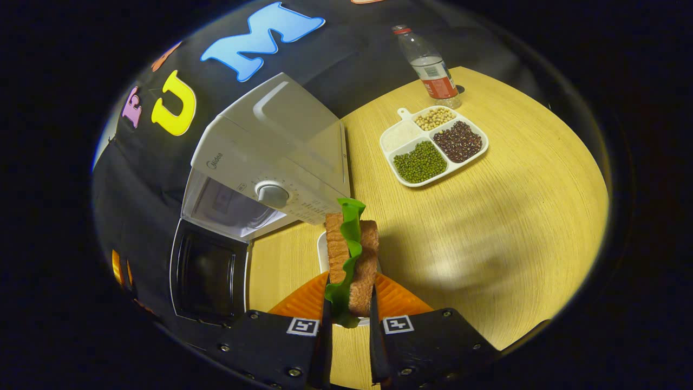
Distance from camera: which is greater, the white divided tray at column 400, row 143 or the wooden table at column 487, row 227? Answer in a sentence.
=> Comparing the white divided tray at column 400, row 143 with the wooden table at column 487, row 227, the object at greater depth is the white divided tray.
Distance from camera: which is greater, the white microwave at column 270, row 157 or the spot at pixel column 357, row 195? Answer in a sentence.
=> Comparing the white microwave at column 270, row 157 with the spot at pixel column 357, row 195, the object at greater depth is the spot at pixel column 357, row 195.
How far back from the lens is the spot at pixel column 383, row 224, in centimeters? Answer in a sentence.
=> The distance between the lens and the spot at pixel column 383, row 224 is 23.3 centimeters.
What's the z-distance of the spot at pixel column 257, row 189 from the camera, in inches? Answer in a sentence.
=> In this image, the depth of the spot at pixel column 257, row 189 is roughly 7.5 inches.
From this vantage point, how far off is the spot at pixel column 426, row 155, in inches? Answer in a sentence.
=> The spot at pixel column 426, row 155 lies at roughly 8.8 inches from the camera.
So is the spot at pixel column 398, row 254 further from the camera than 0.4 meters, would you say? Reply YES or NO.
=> NO
